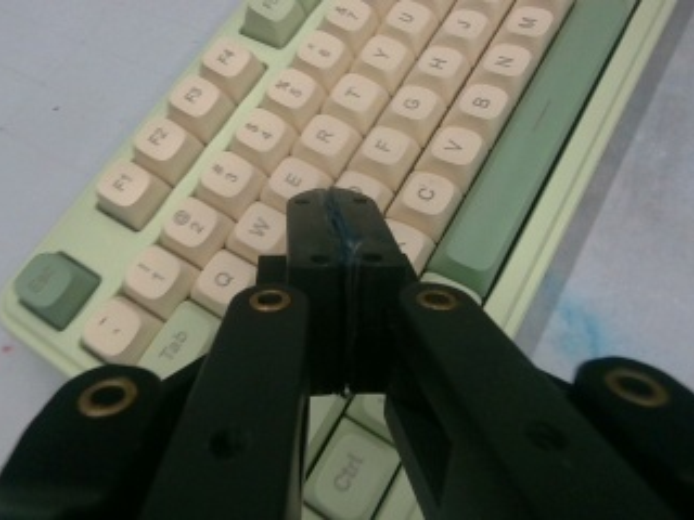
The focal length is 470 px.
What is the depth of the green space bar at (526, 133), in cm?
13.5
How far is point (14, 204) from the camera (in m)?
0.20
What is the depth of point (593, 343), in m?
0.14
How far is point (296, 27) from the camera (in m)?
0.17
